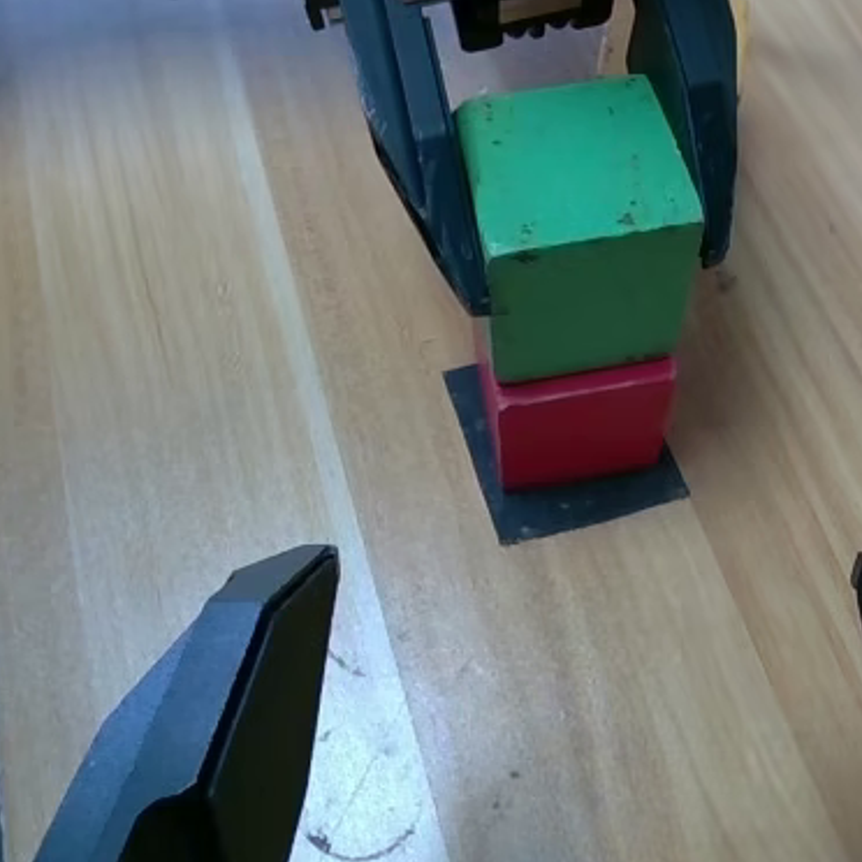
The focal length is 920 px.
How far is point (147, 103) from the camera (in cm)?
28.9
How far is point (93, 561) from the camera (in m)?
0.224
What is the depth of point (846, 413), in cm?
24.0
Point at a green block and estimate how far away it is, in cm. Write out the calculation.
Position in the image: (582, 188)
Endpoints: (567, 87), (609, 364)
Size in pixels = √((609 - 567)² + (364 - 87)²) = 280 px
Real size ≈ 5.6 cm
Depth = focal length · real size / size in pixels = 920 · 5.6 / 280 = 18.4 cm
